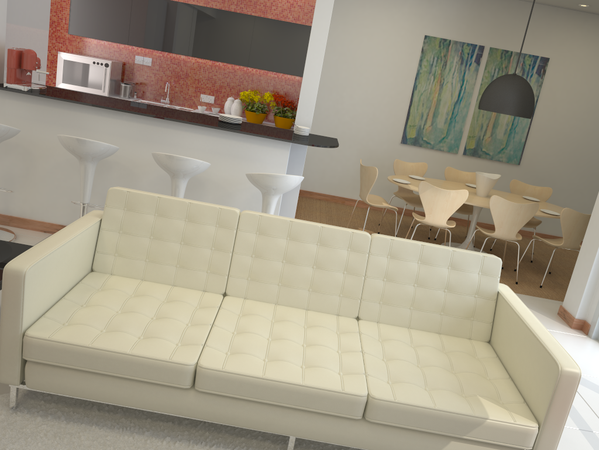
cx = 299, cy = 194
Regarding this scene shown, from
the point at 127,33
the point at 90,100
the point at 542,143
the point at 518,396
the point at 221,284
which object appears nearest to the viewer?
the point at 518,396

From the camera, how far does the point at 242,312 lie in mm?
2874

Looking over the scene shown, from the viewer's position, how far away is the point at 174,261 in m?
3.01

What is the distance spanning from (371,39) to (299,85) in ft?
3.82

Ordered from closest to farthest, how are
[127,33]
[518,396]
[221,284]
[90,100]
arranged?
[518,396] < [221,284] < [90,100] < [127,33]

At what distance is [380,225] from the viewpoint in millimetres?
6403

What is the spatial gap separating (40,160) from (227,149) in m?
1.62

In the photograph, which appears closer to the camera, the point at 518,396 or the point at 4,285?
the point at 4,285

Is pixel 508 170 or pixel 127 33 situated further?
pixel 508 170

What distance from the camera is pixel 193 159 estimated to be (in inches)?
151

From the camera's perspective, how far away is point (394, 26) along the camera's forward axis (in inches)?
278

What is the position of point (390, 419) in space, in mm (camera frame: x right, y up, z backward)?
(407, -1005, -2318)

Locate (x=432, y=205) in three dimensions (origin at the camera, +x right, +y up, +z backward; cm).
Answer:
(139, -12, -541)

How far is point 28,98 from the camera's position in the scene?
14.2 feet

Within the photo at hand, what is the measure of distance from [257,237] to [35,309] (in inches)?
47.0

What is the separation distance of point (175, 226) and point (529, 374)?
6.63ft

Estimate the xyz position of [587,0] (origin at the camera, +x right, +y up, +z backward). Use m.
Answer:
(3.49, 2.35, -6.28)

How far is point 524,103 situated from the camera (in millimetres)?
5664

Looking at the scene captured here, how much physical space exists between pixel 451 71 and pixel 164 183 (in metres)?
4.52

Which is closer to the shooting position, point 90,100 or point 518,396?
point 518,396

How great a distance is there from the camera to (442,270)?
3031 millimetres

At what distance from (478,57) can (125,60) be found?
4.91 m

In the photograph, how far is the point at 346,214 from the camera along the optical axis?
7.08 m
